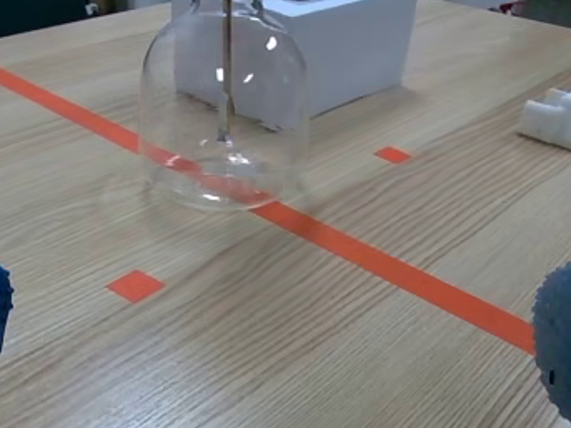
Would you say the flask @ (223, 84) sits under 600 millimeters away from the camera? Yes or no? Yes
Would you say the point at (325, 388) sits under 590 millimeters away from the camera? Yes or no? Yes
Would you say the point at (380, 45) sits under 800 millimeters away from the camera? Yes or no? Yes
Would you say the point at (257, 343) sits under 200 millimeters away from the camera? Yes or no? No
